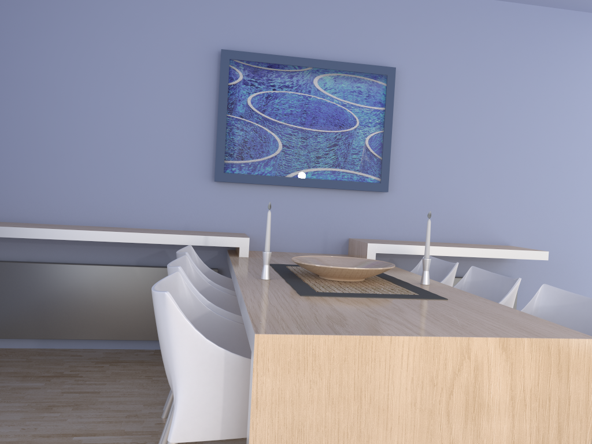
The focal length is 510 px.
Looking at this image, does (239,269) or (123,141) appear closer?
(239,269)

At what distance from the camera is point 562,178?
403 cm

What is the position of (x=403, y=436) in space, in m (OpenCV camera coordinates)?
(0.29, 0.59, 1.40)

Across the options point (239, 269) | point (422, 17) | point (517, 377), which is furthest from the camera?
point (422, 17)

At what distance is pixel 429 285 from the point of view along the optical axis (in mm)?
2388

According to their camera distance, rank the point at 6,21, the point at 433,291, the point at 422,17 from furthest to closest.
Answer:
the point at 422,17
the point at 6,21
the point at 433,291

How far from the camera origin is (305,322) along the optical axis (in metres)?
1.49

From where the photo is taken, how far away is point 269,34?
3619 mm

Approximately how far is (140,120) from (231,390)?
98.5 inches

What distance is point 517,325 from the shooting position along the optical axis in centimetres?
162

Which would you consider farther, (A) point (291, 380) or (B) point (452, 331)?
(B) point (452, 331)

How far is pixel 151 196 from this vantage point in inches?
139

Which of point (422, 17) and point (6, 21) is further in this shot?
point (422, 17)

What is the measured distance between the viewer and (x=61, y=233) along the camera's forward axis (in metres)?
3.01

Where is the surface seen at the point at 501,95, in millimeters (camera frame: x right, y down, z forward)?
(1572, -971, 3922)

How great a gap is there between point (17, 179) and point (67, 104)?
0.60 metres

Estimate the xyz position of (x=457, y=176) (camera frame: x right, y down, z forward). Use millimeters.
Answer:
(1226, -344, 3891)

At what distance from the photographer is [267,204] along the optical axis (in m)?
3.66

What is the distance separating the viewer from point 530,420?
4.80 feet

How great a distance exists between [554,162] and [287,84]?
2193 mm

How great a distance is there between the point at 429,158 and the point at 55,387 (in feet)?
9.47

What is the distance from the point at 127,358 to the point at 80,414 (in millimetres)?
885

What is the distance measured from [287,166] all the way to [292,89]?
0.54 metres
